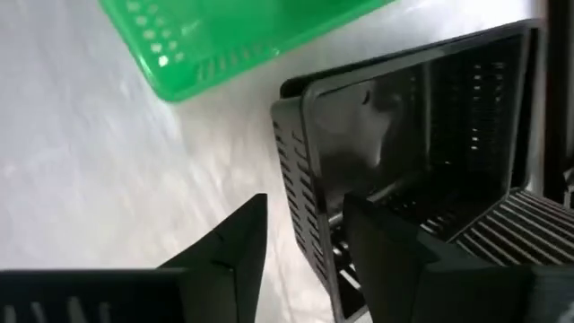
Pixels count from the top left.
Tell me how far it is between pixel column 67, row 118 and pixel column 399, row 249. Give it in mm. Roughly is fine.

220 mm

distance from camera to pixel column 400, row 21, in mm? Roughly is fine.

208 mm

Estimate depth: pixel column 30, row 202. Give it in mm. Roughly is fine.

210 mm

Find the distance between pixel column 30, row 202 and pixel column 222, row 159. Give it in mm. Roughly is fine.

141 mm

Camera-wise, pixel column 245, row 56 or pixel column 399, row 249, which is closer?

pixel column 399, row 249

